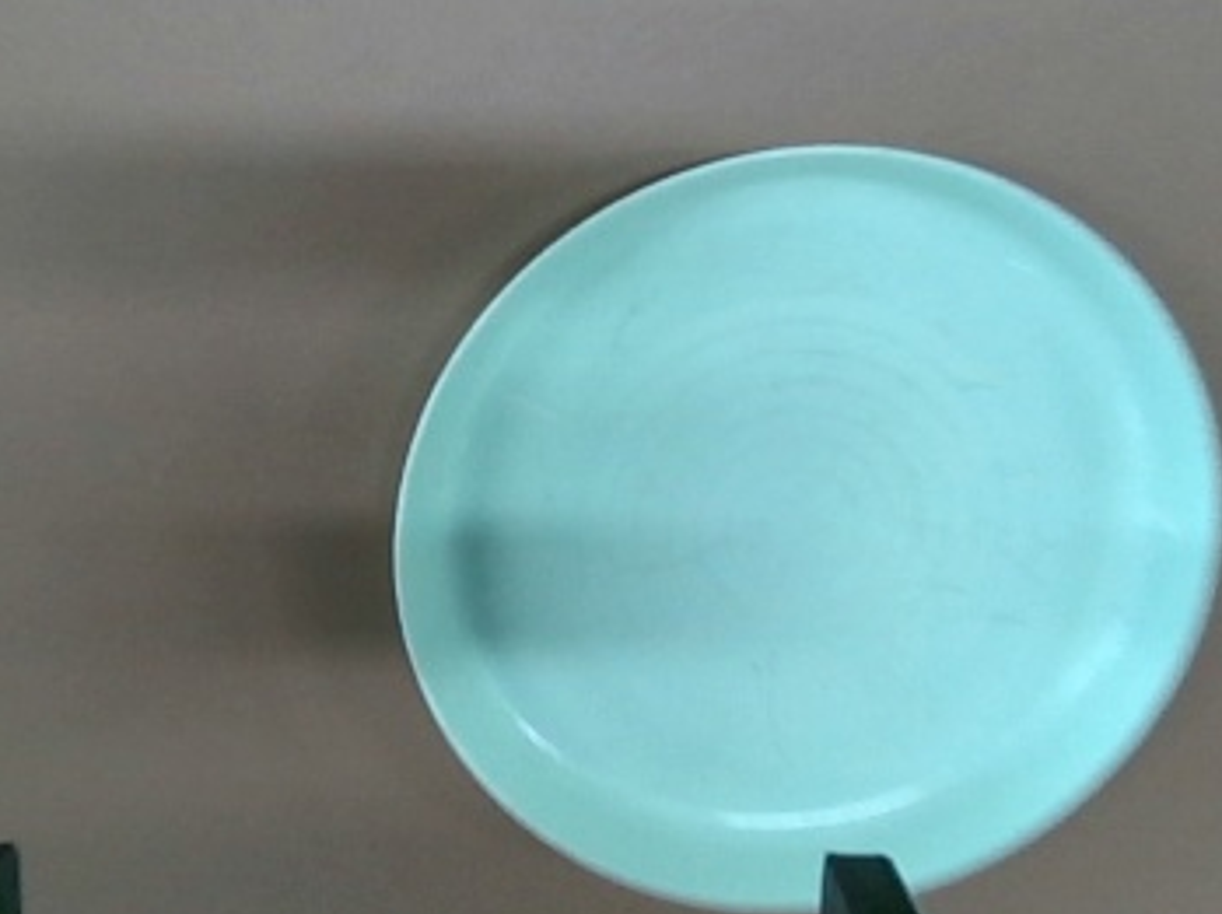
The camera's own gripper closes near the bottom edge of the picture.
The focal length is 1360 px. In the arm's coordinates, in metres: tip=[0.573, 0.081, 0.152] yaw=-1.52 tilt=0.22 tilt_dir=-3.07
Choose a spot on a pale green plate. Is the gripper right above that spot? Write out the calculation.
Pale green plate: pixel (807, 544)
Spot straight below the gripper: (461, 446)
Offset right in the picture ≈ 0.081 m
Offset up in the picture ≈ -0.029 m
Picture right, in the arm's axes = (cos(yaw), sin(yaw)) = (cos(-1.52), sin(-1.52)) = (0.051, -0.999)
Picture up, in the arm's axes = (-sin(yaw), cos(yaw)) = (0.999, 0.051)
Move = offset right × picture right + offset up × picture up = 0.081 × (0.051, -0.999) + (-0.029) × (0.999, 0.051) = (-0.025, -0.082) m
New position = tip + move = (0.573, 0.081) + (-0.025, -0.082) = (0.548, -0.001) m
Distance to move = √((-0.025)² + (-0.082)²) = 0.086 m
Lined up (within 0.02 m)? 0.086 ≥ 0.02, so no
